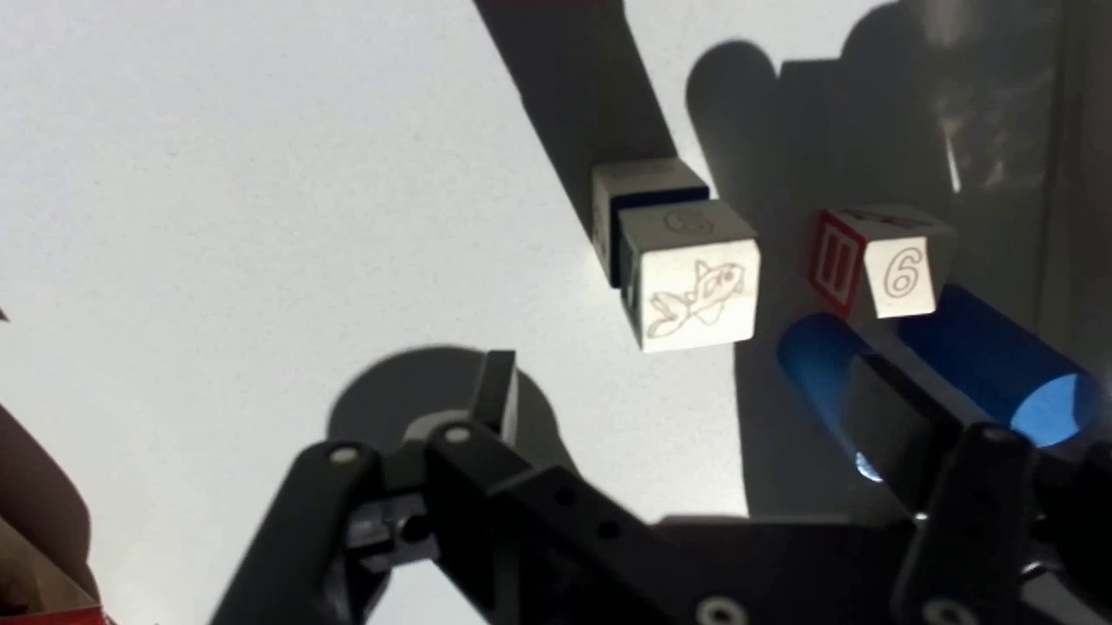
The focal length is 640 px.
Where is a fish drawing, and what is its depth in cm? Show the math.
Pixel: (719, 285)
Endpoints: (648, 334), (740, 266)
Apparent size = sqrt((740 - 648)^2 + (334 - 266)^2) = 114 px
Real size: about 2.9 cm
Depth = focal length * real size / apparent size = 640 * 2.9 / 114 = 16.3 cm
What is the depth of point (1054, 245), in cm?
23.1
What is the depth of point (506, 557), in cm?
9.7
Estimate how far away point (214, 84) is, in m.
0.177
